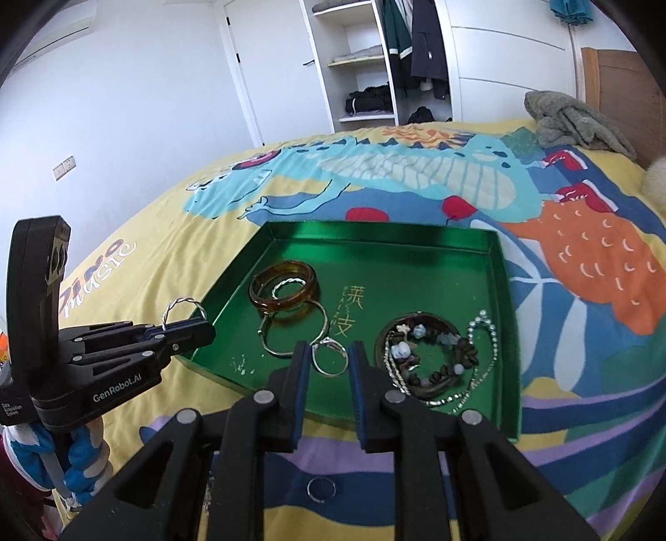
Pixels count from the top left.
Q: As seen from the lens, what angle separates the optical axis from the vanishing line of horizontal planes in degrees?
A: 41
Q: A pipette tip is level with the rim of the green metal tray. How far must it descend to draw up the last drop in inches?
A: 0.9
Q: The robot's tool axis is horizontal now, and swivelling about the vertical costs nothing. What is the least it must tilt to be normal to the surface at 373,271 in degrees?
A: 88
